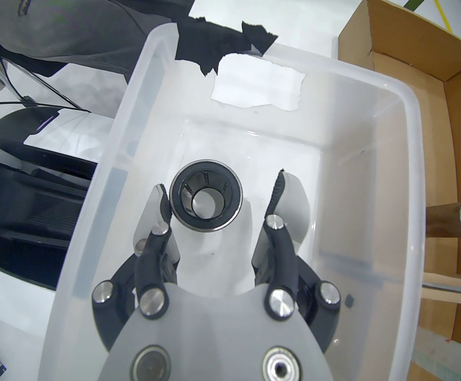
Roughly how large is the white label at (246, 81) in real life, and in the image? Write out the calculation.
Actual size ≈ 7.1 cm
Edge pixels: (217, 75), (300, 94)
Apparent size = √((300 - 217)² + (94 - 75)²) = 85 px
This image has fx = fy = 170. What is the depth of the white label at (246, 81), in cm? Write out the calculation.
Distance from the camera = focal length × actual size / apparent size = 170 × 7.1 / 85 = 14.2 cm
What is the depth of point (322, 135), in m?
0.190
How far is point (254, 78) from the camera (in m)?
0.136
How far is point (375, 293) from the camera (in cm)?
10.7
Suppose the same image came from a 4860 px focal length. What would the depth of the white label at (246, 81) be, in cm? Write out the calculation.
Distance from the camera = focal length × actual size / apparent size = 4860 × 7.1 / 85 = 406.0 cm
